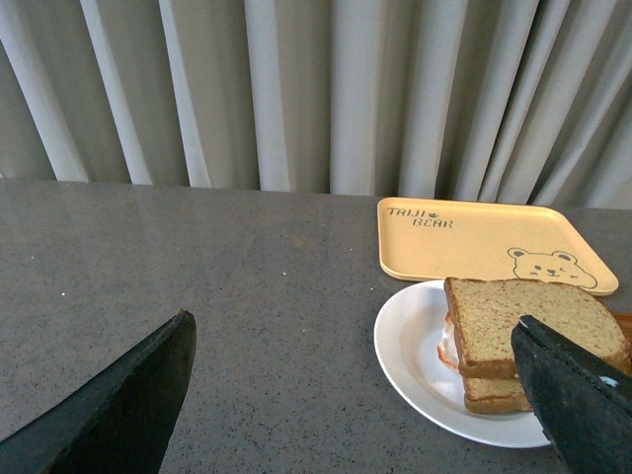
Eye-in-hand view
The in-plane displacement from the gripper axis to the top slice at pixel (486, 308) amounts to 15 cm right and 17 cm down.
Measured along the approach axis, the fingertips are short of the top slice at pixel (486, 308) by 21 cm.
